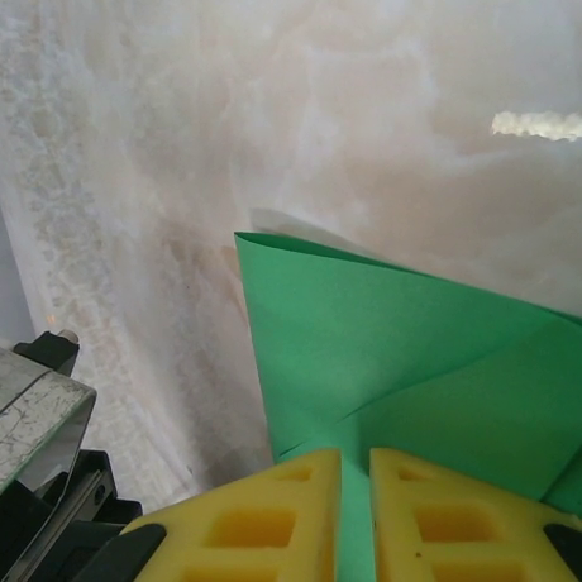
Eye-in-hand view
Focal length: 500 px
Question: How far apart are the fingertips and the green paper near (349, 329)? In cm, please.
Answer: ~2.7 centimetres.

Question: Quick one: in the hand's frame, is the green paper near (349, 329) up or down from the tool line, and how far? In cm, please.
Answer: Up by 2.6 centimetres.

